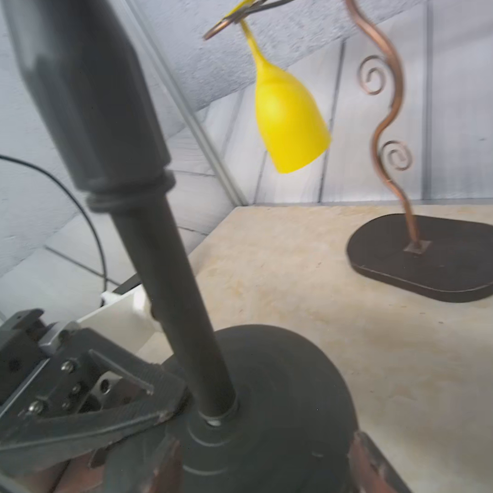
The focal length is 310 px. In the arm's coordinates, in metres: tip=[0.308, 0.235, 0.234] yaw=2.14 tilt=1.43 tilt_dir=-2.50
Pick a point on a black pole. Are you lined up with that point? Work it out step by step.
Black pole: at (72, 47)
Going straight down, the gripper lands at: (300, 475)
Offset right in the image ~ 0.008 m (as if seen from straight overhead; perspective puts the point's pixel left of the landing spot)
Offset up in the image ~ 0.021 m
Image right, in the arm's axes = (cos(yaw), sin(yaw)) = (cos(2.14), sin(2.14)) = (-0.539, 0.842)
Image up, in the arm's axes = (-sin(yaw), cos(yaw)) = (-0.842, -0.539)
Move = offset right * image right + offset up * image up = 0.008 * (-0.539, 0.842) + 0.021 * (-0.842, -0.539) = (-0.022, -0.005) m
Goal = tip + move = (0.308, 0.235) + (-0.022, -0.005) = (0.286, 0.230) m
Length of the move = sqrt((-0.022)**2 + (-0.005)**2) = 0.023 m
Lined up (within 0.02 m)? 0.023 >= 0.02, so no
